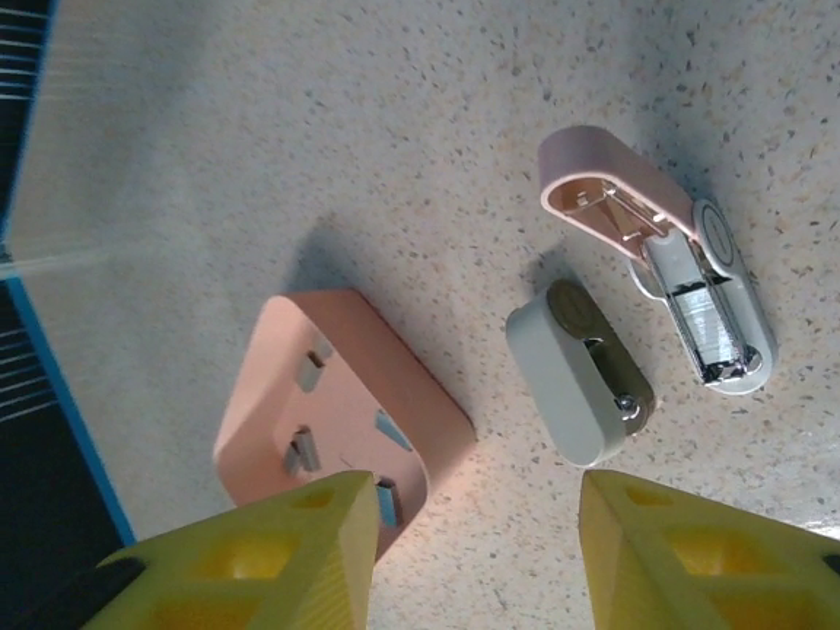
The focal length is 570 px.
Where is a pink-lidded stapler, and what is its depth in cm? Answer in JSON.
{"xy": [604, 188], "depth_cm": 15.2}
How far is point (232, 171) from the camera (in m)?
0.362
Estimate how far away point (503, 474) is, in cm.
27.9
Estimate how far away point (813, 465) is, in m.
0.191
